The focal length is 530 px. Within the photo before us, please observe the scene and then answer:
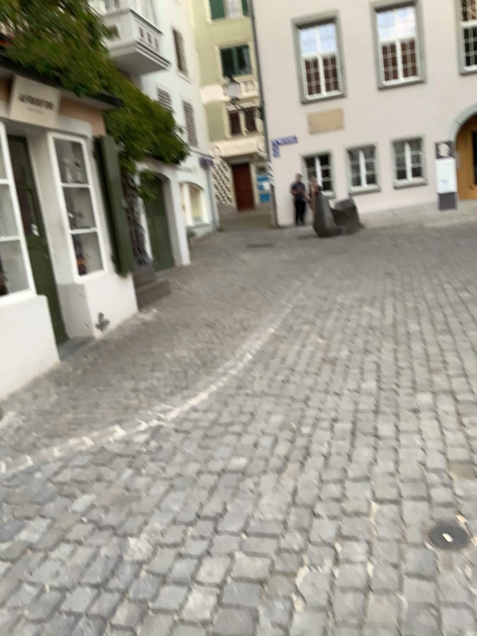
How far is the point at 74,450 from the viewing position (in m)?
3.34

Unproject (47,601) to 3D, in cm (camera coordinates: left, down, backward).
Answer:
(75, 111, -207)

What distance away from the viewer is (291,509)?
2.45m

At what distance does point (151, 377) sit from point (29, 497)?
1.83m

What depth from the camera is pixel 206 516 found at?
8.14ft

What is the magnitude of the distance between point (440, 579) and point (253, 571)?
698 millimetres

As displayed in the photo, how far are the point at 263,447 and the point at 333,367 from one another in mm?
1381

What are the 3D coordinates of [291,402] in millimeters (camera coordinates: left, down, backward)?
(-357, 601, -3689)

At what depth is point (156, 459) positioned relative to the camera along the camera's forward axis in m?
3.10

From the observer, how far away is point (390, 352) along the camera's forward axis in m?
4.45

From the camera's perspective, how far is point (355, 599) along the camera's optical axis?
190cm

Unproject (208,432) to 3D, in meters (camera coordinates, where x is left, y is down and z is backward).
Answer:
(0.20, 0.74, -3.38)

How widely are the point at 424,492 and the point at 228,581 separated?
39.6 inches

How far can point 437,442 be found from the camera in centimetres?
290

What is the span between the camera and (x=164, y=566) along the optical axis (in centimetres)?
218

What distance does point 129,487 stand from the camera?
2.82 m

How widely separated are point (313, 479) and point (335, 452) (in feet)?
0.98
